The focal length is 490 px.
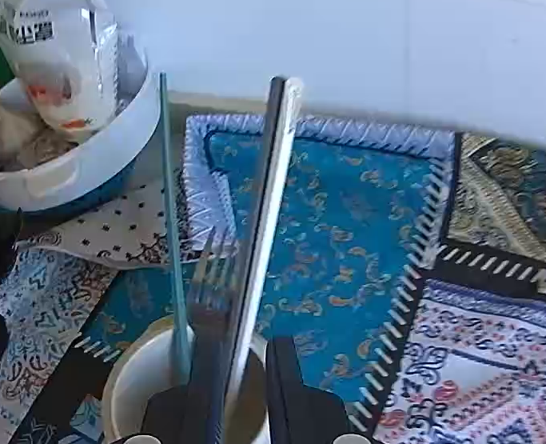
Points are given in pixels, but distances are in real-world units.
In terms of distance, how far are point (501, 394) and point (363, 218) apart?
17.5cm

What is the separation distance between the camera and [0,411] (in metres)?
0.319

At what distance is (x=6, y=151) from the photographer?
0.400 meters

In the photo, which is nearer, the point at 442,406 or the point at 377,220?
the point at 442,406

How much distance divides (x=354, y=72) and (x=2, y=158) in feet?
1.030

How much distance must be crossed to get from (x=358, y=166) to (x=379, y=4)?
5.72 inches

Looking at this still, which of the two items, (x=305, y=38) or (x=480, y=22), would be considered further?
(x=305, y=38)

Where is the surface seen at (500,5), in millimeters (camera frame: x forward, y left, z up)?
(273, -149, 139)

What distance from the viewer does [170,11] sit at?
39.3 centimetres

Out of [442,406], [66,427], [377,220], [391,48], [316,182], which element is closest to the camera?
[442,406]

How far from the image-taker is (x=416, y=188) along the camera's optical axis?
399mm

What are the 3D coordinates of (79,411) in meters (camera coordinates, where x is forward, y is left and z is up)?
(0.314, 0.136, -0.135)

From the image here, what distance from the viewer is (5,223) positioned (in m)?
0.367

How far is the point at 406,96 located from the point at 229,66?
0.156 metres

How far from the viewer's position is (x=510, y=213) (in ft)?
1.203

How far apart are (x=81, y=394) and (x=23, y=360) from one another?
0.220 feet

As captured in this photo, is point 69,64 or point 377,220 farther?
point 377,220

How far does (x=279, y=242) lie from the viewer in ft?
1.273

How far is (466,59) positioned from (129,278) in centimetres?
30.6

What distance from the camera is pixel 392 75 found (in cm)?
35.4

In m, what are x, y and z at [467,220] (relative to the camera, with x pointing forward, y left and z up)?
(0.373, -0.155, 0.002)

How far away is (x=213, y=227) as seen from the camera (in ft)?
1.226

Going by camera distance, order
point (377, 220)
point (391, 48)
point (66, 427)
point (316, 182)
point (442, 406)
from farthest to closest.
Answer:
point (316, 182) → point (377, 220) → point (391, 48) → point (66, 427) → point (442, 406)
